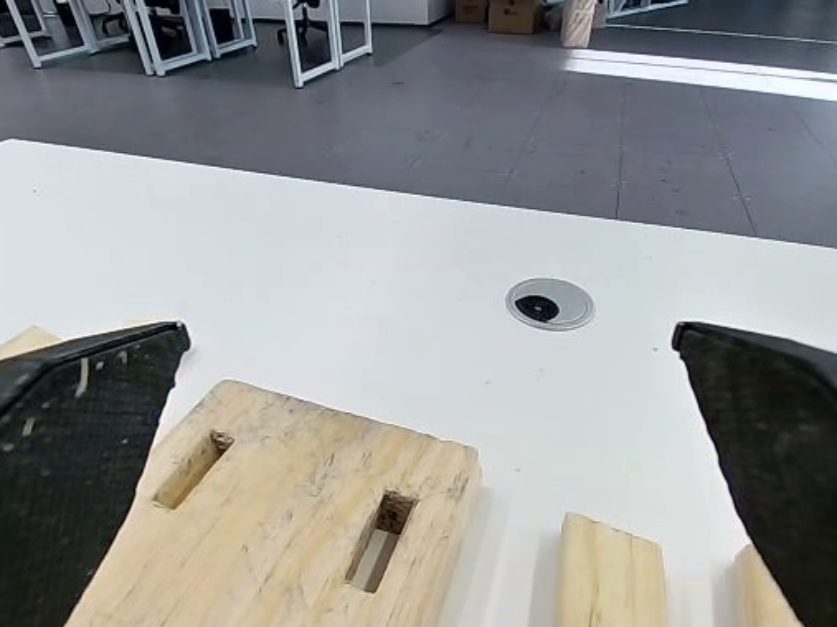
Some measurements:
> The round metal grommet near (548, 304) or the board near (611, 571), which one's closer?
the board
> From this photo, how wide is the round metal grommet near (548, 304)? In centimeters, please.
5.7 cm
> Roughly how far is the round metal grommet near (548, 304) from the board near (611, 571) in the actual scene? In centimeters, please.
18.6 cm
